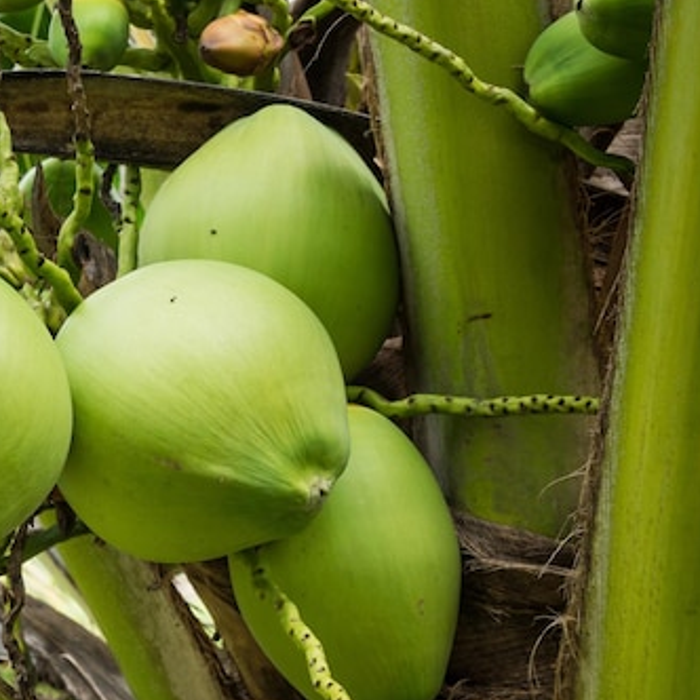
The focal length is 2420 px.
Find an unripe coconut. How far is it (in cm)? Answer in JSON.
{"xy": [365, 578], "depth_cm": 159.6}
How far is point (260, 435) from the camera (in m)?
1.488
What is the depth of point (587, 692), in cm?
155.9
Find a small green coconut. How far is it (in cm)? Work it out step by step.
Location: (199, 412)
Edge pixels: (192, 260), (207, 559)
Span in the image = sqrt((207 - 192)^2 + (559 - 260)^2) = 299 px
Actual span ≈ 18.5 cm
Depth = focal length * actual span / span in the image = 2420 * 18.5 / 299 = 149.7 cm
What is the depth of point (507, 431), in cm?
173.9
